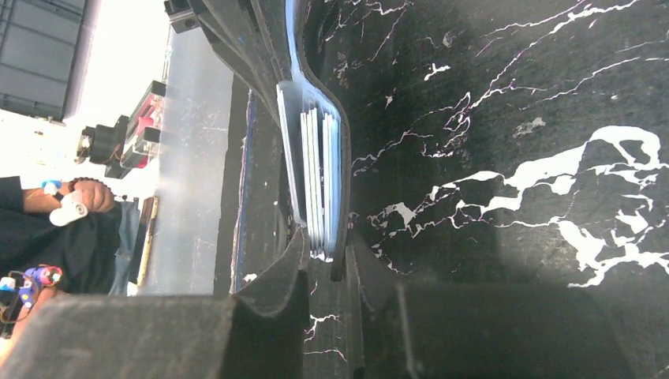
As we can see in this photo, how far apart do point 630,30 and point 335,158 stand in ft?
0.389

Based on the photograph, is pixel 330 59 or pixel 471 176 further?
pixel 330 59

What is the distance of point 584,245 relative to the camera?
0.412 ft

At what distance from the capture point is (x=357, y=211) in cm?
22.1

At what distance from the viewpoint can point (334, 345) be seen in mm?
218

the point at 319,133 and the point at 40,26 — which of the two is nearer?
the point at 319,133

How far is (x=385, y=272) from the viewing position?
94 mm

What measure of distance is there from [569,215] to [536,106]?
0.048m

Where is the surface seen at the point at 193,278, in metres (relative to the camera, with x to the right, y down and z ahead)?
(-0.176, 0.106, 0.425)

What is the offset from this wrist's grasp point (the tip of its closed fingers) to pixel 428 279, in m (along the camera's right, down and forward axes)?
(0.049, 0.025, 0.024)

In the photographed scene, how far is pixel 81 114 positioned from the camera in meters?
1.807

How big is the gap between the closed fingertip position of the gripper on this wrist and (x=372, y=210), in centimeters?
6.7

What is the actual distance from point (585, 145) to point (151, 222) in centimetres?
66.1

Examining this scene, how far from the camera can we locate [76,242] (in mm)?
960

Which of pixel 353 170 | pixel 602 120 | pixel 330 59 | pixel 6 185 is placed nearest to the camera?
pixel 602 120

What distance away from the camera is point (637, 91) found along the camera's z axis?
0.396ft

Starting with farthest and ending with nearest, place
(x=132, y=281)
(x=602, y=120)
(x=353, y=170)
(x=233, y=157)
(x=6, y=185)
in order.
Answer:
1. (x=6, y=185)
2. (x=132, y=281)
3. (x=233, y=157)
4. (x=353, y=170)
5. (x=602, y=120)

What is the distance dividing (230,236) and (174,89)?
17.95 inches

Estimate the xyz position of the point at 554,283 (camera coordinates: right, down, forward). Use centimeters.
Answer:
(8.5, 3.5, 13.1)

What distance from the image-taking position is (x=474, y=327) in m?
0.031

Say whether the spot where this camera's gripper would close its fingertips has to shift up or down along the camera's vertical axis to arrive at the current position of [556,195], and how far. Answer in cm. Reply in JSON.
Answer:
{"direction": "up", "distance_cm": 1.8}

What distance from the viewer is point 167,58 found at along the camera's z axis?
78.2 cm

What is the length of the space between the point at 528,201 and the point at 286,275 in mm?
109

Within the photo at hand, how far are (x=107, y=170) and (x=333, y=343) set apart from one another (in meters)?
0.997

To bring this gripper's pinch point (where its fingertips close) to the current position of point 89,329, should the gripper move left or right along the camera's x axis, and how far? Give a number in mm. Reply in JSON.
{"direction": "left", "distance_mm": 21}

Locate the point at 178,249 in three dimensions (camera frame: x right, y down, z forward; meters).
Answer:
(-0.226, 0.081, 0.493)

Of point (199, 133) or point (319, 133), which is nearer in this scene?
point (319, 133)
